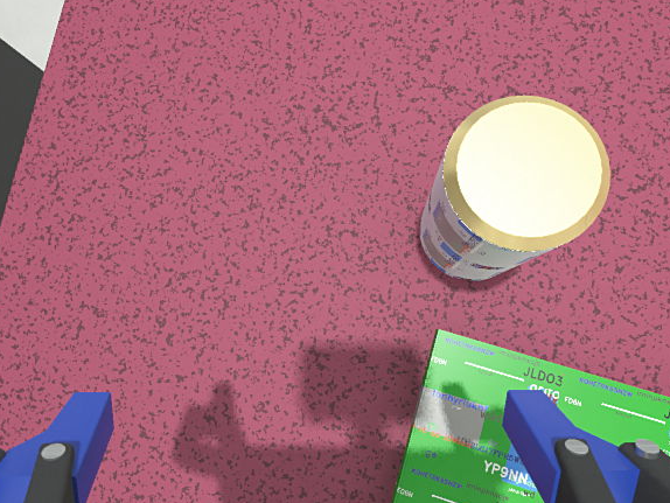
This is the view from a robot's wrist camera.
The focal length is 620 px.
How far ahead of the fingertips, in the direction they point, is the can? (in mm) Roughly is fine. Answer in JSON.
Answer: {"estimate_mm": 61}
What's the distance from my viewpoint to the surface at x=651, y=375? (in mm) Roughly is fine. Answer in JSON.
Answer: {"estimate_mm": 306}
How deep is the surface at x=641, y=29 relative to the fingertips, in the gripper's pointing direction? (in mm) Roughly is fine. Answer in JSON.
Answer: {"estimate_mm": 217}
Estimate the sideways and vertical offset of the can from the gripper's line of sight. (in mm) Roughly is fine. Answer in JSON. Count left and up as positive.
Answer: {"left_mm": -69, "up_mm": 39}
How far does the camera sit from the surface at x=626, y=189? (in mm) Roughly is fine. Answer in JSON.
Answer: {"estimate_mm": 323}
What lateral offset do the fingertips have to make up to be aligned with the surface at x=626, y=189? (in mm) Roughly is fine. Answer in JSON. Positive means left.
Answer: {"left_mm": -176}
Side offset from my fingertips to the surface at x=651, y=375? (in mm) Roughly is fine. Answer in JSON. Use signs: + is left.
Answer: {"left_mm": -178}
